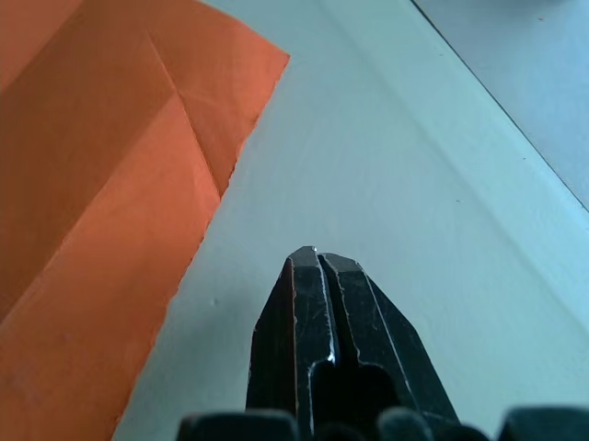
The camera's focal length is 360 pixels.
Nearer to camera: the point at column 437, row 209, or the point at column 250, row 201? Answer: point at column 250, row 201
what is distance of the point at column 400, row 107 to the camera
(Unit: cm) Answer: 14.9
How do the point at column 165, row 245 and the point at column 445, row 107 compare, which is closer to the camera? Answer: point at column 165, row 245
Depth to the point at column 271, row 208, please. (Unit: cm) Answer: 12.3
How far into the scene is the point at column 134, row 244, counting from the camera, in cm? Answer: 10.3
